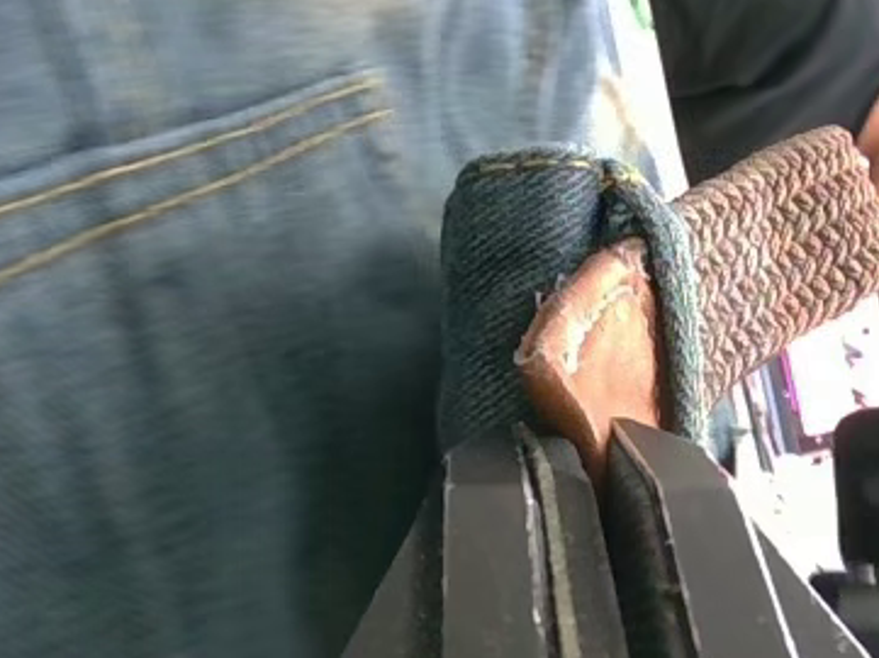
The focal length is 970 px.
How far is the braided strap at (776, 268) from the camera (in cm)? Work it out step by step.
Real size ≈ 3.0 cm
Edge pixels: (724, 174), (810, 329)
Apparent size = √((810 − 724)² + (329 − 174)²) = 177 px
Depth = focal length × real size ÷ apparent size = 970 × 3.0 ÷ 177 = 16.4 cm
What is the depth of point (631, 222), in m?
0.110
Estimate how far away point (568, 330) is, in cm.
9.5
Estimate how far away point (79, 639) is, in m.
0.098
